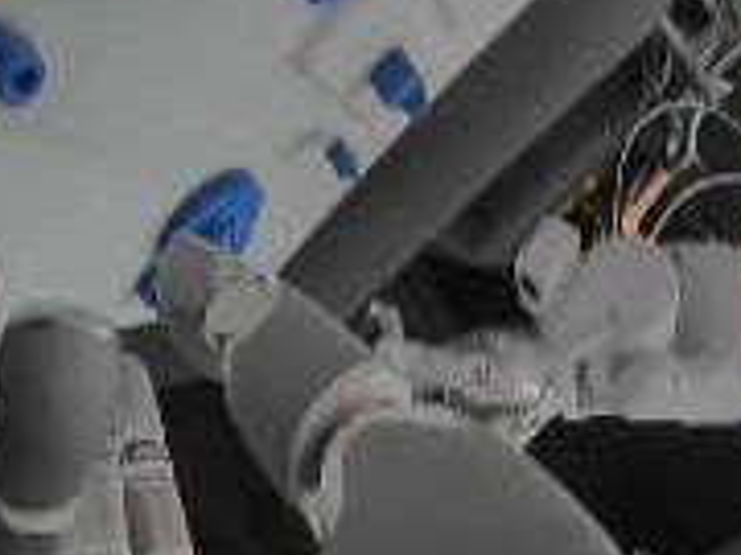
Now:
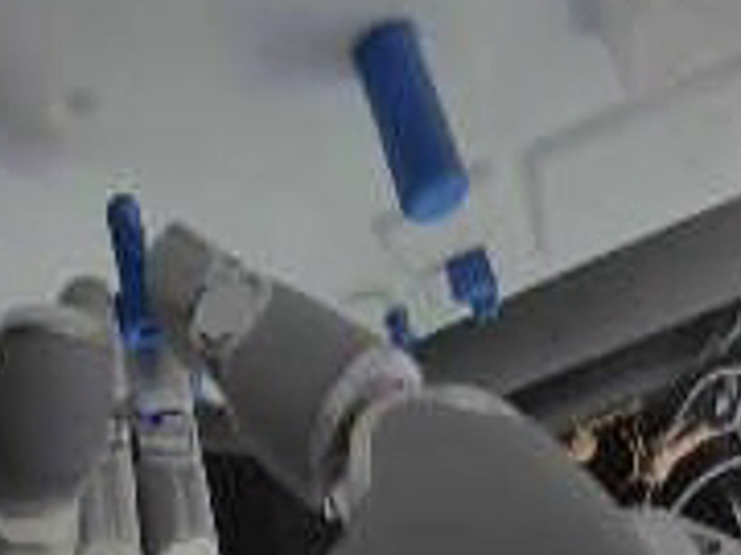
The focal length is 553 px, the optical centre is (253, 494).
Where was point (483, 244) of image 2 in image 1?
[399, 42]
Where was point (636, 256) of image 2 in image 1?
[547, 9]
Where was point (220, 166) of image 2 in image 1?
[136, 48]
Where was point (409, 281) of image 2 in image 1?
[338, 106]
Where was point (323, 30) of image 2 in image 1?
out of view
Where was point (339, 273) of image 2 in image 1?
[272, 120]
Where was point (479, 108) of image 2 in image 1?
out of view
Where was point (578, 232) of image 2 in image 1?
out of view
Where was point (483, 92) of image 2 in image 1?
out of view
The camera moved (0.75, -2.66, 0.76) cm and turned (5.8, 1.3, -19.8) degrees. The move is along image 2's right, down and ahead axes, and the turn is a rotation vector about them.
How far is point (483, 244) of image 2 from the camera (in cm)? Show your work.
In image 1: (399, 42)
Lens distortion: too large to triangulate
Depth ≈ 25.8 cm
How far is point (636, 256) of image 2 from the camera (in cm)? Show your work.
In image 1: (547, 9)
Lens distortion: too large to triangulate
Depth ≈ 34.7 cm
